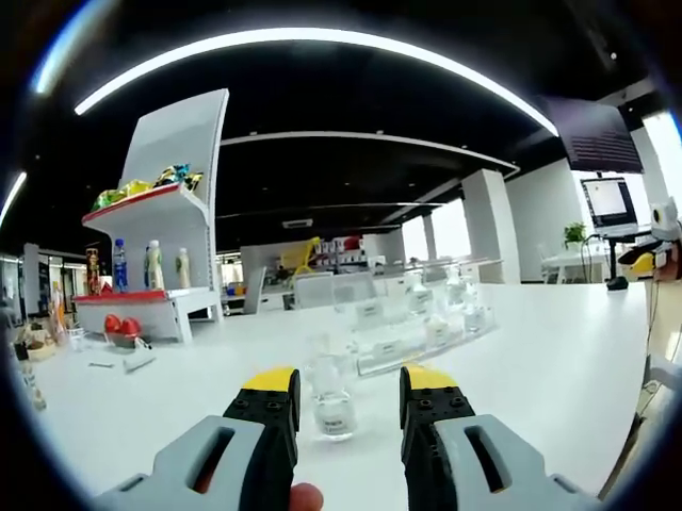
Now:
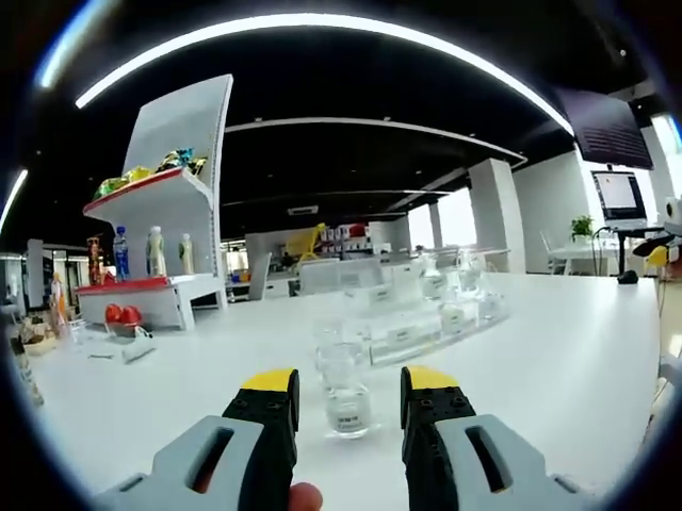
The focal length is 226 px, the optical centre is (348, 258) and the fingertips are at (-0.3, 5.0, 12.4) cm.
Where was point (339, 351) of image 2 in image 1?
[325, 362]
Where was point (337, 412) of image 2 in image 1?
[324, 416]
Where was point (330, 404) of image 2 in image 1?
[319, 409]
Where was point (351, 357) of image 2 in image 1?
[336, 368]
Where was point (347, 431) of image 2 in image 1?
[334, 434]
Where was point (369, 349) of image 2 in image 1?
[356, 362]
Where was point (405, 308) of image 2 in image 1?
[391, 322]
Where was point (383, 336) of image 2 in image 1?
[369, 350]
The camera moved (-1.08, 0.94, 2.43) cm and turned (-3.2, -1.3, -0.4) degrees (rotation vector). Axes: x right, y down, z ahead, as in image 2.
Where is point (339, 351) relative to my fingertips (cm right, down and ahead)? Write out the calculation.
Match in image 1: (325, 362)
Lens distortion: small
Corrected for the turn = (325, 362) rotated by (3.2, 1.3, 0.4) degrees = (330, 347)
Disparity in x = 330 - 339 = -9 px, too small to triangulate
Depth ≈ 18.5 cm
Right of the camera ≈ -0.7 cm
Down from the camera ≈ 8.1 cm
Offset = (right, down, depth) - fingertips = (-0.7, 8.1, 18.5) - (-0.3, 5.0, 12.4) = (-0.4, 3.1, 6.1) cm
If I closed now, would that point be between the fingertips? no
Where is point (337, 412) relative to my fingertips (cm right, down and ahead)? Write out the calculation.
Match in image 1: (324, 416)
Lens distortion: too large to triangulate
Depth ≈ 16.2 cm
Right of the camera ≈ -0.9 cm
Down from the camera ≈ 13.3 cm
Offset = (right, down, depth) - fingertips = (-0.9, 13.3, 16.2) - (-0.3, 5.0, 12.4) = (-0.6, 8.3, 3.8) cm
If I closed now, would that point be between the fingertips? no
